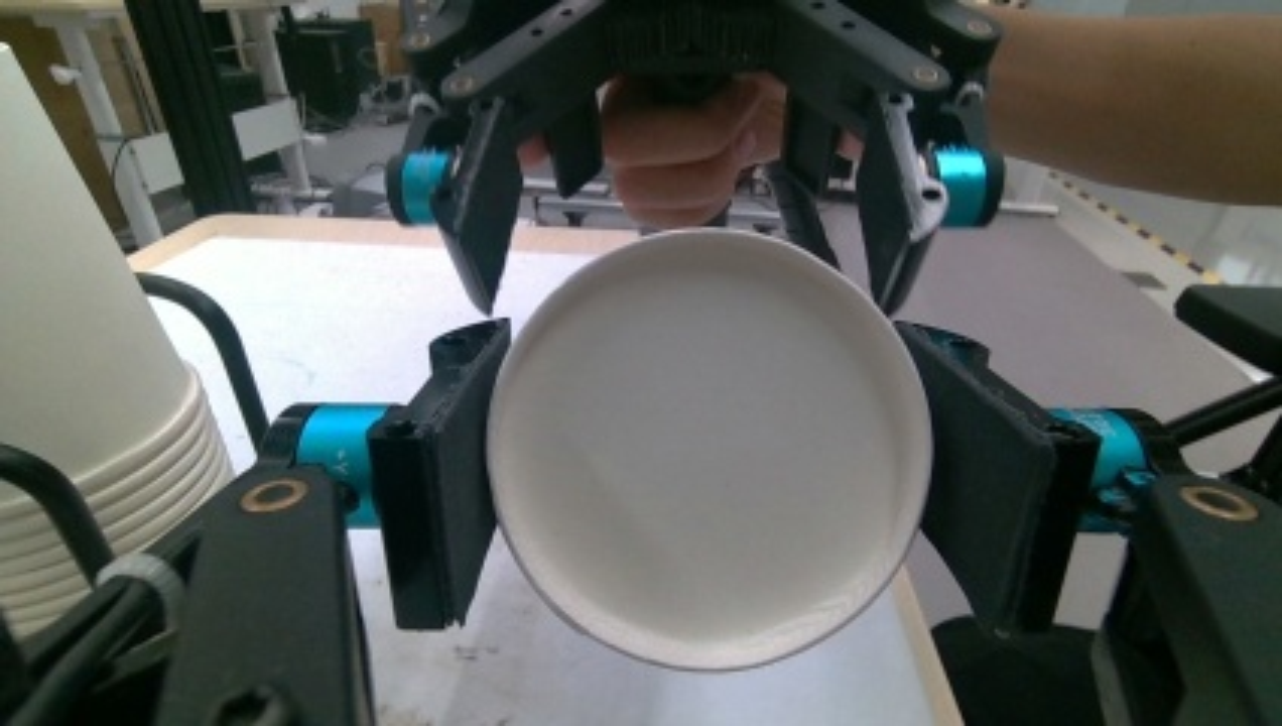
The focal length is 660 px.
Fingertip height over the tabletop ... 148 mm
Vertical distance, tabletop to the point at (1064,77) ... 185 mm
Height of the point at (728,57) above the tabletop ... 195 mm
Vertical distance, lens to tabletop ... 210 mm
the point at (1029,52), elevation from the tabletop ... 194 mm
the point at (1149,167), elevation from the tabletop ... 151 mm
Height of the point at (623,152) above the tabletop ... 167 mm
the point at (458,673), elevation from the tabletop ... 0 mm
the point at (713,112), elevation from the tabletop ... 179 mm
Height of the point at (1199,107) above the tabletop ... 177 mm
